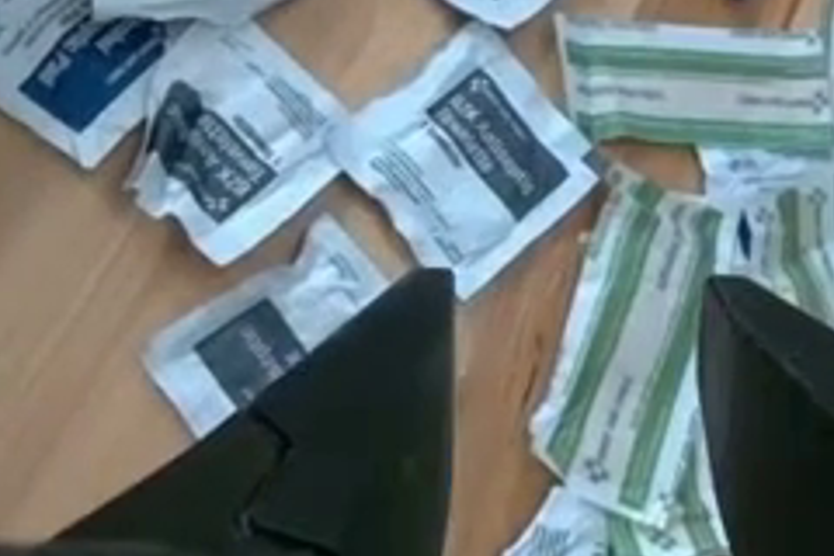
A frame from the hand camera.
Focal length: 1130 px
Q: Tell me the width of the green-and-white bandage strip at 668,85 in the real world. No need to be exact.
A: To fit around the green-and-white bandage strip at 668,85, the fingers should spread 3 centimetres.
Q: What distance is the green-and-white bandage strip at 668,85 from the camera at? No need to be exact.
A: The distance from the camera to the green-and-white bandage strip at 668,85 comes out to 31 centimetres.
